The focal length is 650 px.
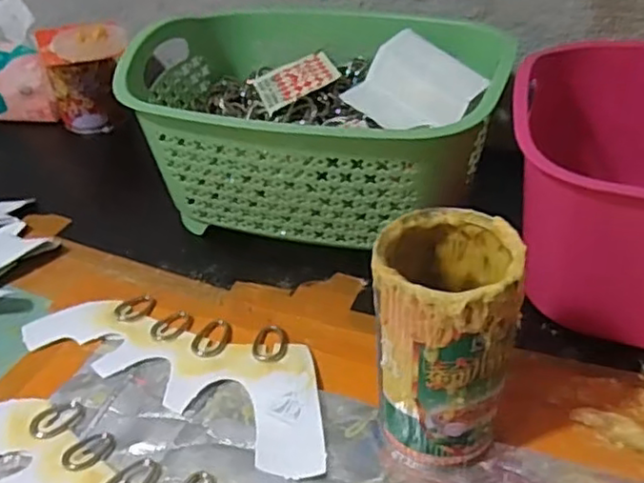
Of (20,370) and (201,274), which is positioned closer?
(20,370)

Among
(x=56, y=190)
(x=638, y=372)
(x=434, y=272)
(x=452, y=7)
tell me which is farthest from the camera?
(x=56, y=190)

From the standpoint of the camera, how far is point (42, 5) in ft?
2.303

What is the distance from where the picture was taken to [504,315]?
0.268 meters

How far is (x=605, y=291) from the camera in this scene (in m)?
0.374

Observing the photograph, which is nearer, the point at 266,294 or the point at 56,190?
the point at 266,294

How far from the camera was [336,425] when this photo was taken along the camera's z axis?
0.348m

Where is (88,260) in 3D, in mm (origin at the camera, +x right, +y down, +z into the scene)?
(-172, 14, 477)

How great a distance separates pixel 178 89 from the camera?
52.4 centimetres

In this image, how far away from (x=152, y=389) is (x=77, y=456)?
5.6cm

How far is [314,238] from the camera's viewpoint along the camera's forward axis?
1.478 feet

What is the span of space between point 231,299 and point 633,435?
0.252m

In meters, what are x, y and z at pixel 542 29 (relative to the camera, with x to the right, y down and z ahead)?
(0.176, -0.169, 0.520)

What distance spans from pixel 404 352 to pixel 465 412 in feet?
0.147

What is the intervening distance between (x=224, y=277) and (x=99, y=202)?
227 mm

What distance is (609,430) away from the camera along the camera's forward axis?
0.328 m

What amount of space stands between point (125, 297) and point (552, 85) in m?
0.331

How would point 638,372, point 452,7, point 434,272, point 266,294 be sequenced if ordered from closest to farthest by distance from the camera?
point 434,272 < point 638,372 < point 266,294 < point 452,7

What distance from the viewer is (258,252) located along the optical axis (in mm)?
473

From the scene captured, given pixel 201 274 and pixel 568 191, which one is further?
pixel 201 274

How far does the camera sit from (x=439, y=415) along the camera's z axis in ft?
0.980

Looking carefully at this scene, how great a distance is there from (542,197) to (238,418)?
0.209 meters

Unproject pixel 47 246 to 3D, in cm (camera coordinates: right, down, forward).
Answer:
(-20.3, 0.4, 48.0)
